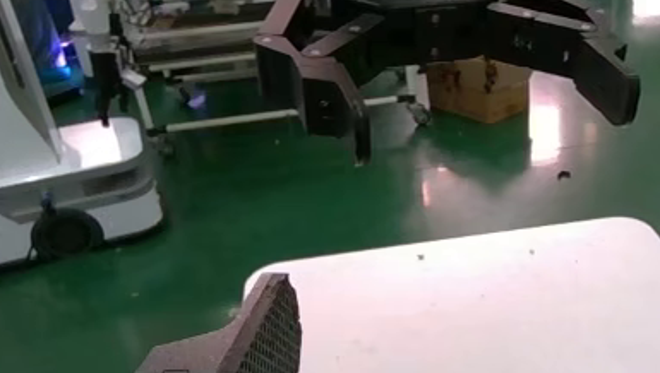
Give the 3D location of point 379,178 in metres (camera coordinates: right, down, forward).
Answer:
(0.177, -0.025, 2.588)

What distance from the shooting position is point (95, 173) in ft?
7.452

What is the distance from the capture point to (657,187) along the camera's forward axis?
226.1 centimetres

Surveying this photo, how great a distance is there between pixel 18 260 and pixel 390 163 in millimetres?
1181

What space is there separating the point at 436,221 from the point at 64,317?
1.045m

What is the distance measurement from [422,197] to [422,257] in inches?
55.53

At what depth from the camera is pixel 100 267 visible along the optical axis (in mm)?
2289

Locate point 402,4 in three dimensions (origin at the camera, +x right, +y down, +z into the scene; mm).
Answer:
(35, -85, 359)

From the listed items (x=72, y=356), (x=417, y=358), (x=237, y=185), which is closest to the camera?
(x=417, y=358)

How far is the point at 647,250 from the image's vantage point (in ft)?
3.171

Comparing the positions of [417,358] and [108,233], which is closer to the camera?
[417,358]

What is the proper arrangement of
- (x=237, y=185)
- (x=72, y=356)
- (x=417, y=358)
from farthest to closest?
(x=237, y=185) → (x=72, y=356) → (x=417, y=358)

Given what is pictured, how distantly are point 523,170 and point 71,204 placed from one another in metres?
1.394

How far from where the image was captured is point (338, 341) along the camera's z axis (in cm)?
90.3

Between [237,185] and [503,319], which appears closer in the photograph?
[503,319]

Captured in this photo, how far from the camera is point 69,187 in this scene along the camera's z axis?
2.284 metres

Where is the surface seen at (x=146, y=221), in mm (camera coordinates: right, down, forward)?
(-532, 111, 2401)

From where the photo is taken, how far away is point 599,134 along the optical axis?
104.68 inches

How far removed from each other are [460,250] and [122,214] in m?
1.545

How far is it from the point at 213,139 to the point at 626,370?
2.405 metres

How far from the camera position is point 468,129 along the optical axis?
2842 millimetres

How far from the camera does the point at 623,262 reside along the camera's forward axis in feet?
3.113
